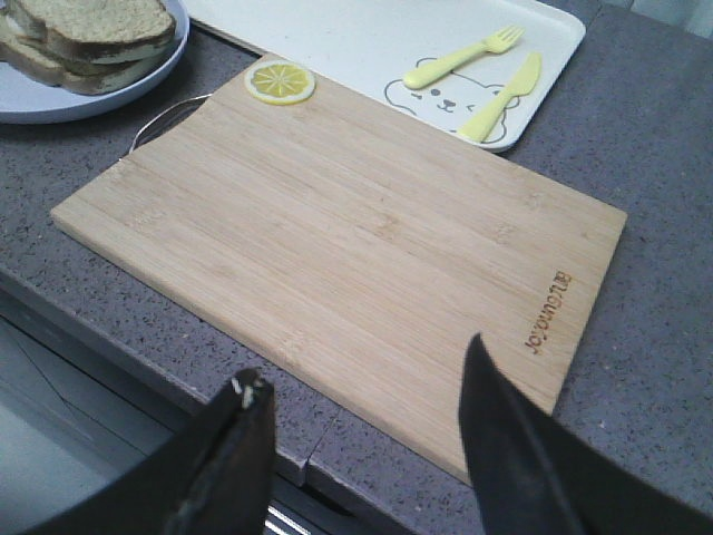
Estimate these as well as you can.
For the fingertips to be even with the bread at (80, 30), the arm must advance 13.8 inches.
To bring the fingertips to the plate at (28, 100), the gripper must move 10.4 inches left, 1.2 inches up and 14.0 inches forward.
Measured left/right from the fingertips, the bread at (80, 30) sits 8.3 inches left.
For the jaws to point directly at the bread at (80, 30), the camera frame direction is up.
